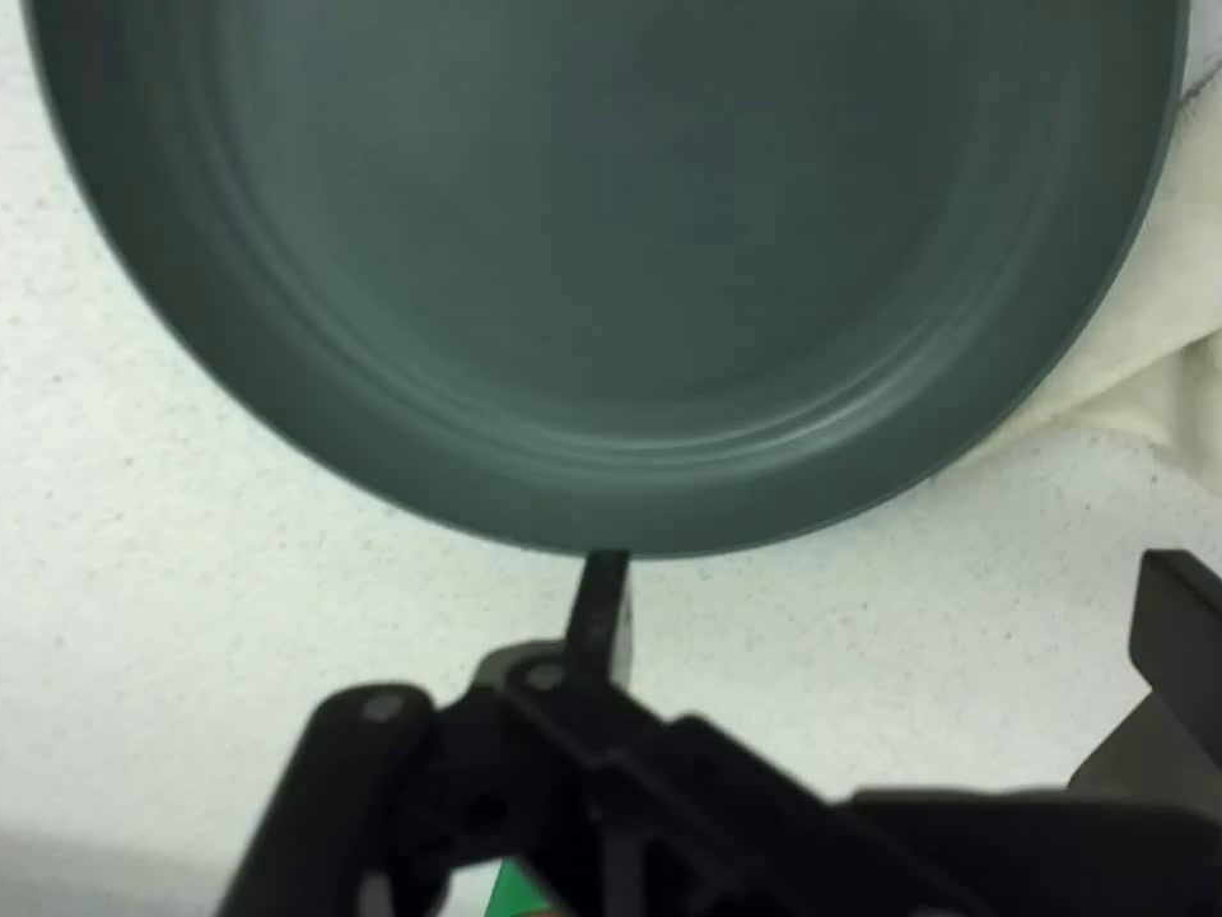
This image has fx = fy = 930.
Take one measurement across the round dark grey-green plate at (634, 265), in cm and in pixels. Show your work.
True span ~ 24.9 cm
Opposite edges: (135, 277), (1110, 277)
Apparent span = 1110 - 135 = 975 px
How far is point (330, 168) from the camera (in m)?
0.247
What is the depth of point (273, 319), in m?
0.272
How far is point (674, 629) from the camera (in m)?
0.368
